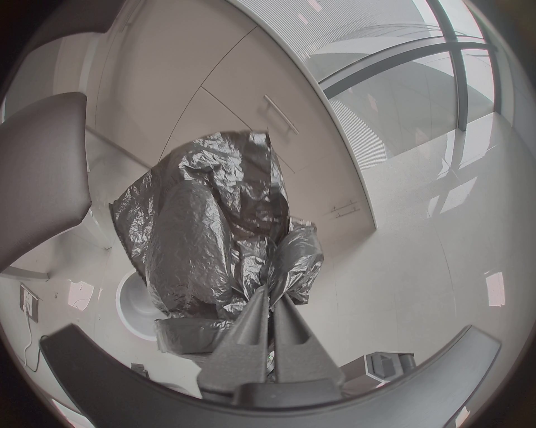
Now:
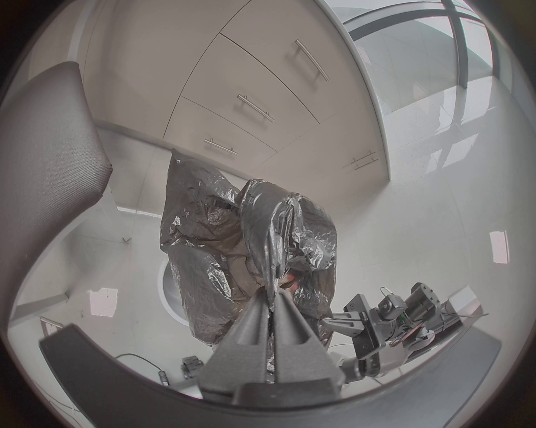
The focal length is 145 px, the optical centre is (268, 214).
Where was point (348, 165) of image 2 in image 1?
[329, 213]
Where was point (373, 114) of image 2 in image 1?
[350, 165]
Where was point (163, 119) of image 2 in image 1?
[156, 152]
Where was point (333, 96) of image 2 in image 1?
[306, 148]
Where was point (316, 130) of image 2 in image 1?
[292, 178]
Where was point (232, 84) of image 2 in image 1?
[212, 132]
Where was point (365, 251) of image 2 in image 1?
[342, 300]
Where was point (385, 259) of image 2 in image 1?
[362, 311]
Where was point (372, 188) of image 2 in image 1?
[357, 236]
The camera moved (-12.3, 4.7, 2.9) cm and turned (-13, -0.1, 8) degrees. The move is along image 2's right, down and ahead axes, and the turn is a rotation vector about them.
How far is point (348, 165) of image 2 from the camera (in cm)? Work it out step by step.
In image 1: (329, 213)
Lens distortion: too large to triangulate
Depth ≈ 73.7 cm
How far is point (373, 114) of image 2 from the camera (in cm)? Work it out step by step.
In image 1: (350, 165)
Lens distortion: too large to triangulate
Depth ≈ 41.8 cm
